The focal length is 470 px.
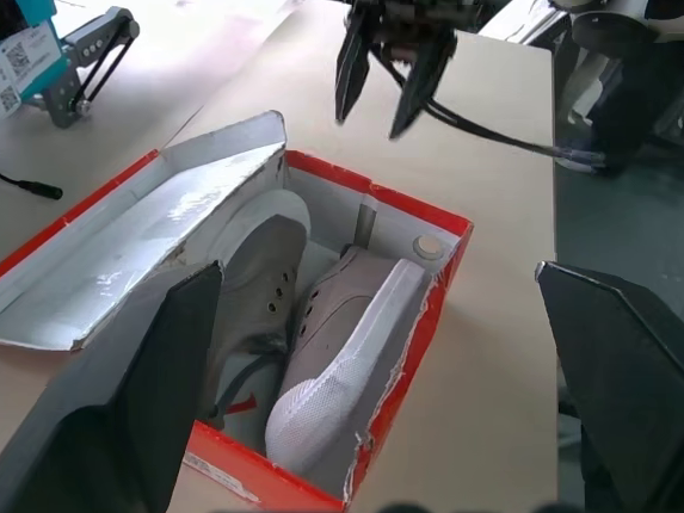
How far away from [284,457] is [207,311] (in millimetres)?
171

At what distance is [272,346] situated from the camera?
28.3 centimetres

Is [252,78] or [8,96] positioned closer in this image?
[8,96]

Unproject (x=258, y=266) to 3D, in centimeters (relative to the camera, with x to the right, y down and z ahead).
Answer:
(-5.0, 0.6, 28.4)

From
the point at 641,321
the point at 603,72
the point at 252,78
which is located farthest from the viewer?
the point at 603,72

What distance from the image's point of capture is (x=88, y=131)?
44.2 cm

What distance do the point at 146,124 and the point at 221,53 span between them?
15.9 centimetres

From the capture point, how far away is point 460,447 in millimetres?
286

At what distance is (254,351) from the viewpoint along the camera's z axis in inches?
10.90

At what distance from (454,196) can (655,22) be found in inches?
7.68

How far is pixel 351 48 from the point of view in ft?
0.96

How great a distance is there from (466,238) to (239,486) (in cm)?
19.3

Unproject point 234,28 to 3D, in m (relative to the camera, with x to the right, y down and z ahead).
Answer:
(-0.138, -0.295, 0.603)

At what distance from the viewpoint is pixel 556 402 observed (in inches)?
12.35

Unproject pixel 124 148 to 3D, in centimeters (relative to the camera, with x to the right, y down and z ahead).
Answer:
(-20.0, -10.0, 43.3)

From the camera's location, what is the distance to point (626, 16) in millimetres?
326

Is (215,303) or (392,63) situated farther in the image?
(392,63)

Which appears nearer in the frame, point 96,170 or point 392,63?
point 392,63

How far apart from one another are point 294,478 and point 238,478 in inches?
1.75

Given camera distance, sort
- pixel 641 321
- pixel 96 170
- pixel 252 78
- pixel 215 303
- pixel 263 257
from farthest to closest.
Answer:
1. pixel 252 78
2. pixel 96 170
3. pixel 263 257
4. pixel 215 303
5. pixel 641 321

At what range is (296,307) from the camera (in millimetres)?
322

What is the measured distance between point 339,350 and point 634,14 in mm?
308

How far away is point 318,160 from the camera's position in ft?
1.05
